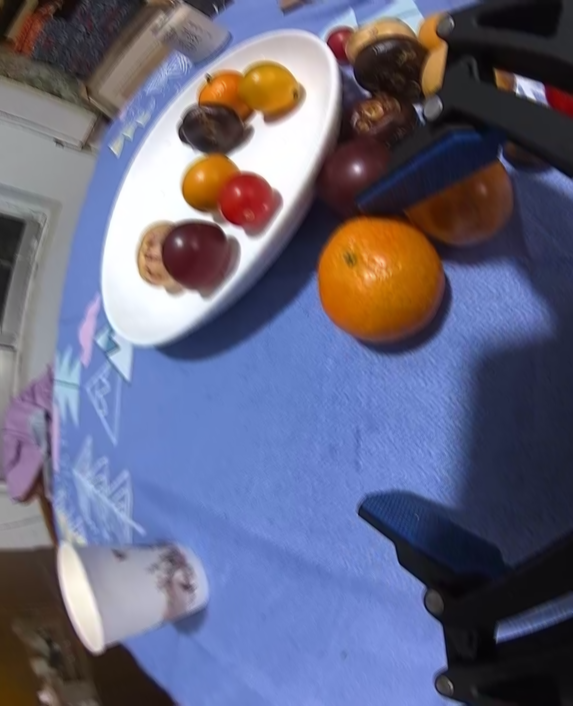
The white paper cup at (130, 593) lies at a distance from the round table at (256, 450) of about 0.112 metres.
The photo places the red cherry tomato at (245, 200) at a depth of 0.161 metres.
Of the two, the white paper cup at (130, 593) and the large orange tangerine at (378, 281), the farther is the white paper cup.
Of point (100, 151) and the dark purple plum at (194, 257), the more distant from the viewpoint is point (100, 151).
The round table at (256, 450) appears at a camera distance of 0.173 metres.
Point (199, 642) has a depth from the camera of 0.174 metres.
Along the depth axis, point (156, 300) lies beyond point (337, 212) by 0.105 metres.
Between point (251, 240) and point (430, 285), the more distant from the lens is point (251, 240).
